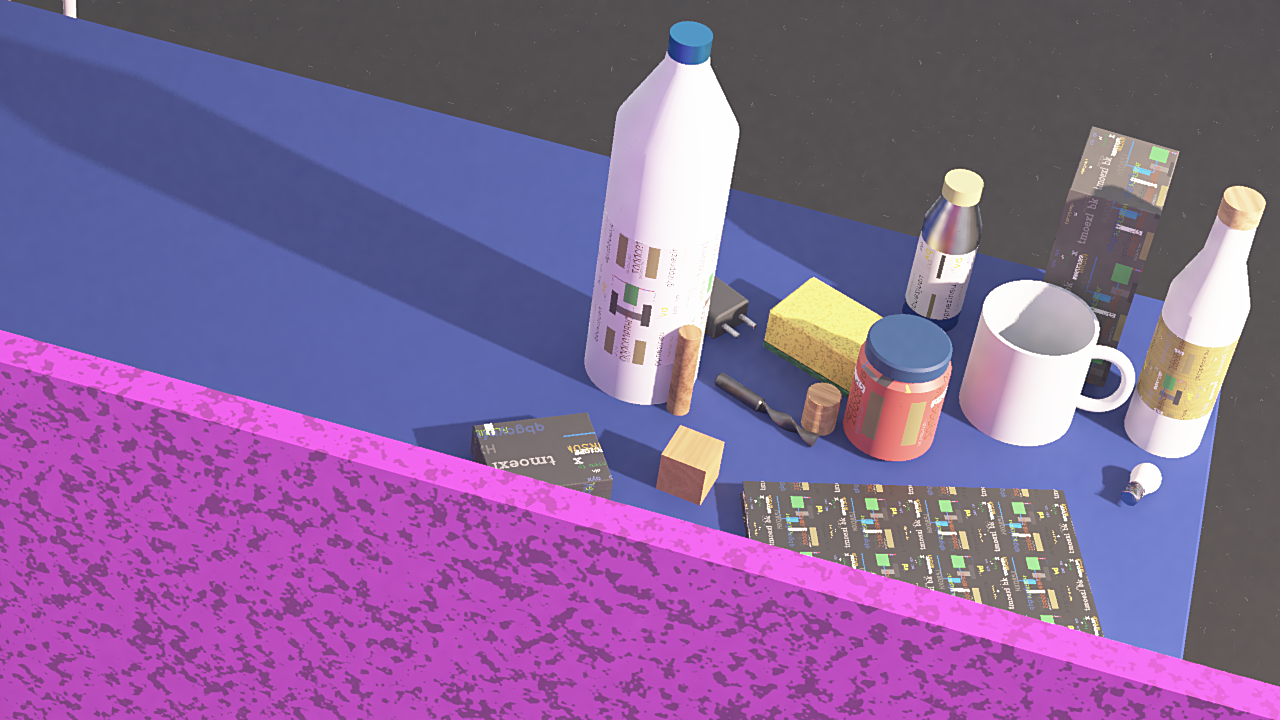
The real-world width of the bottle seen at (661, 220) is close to nine centimetres.
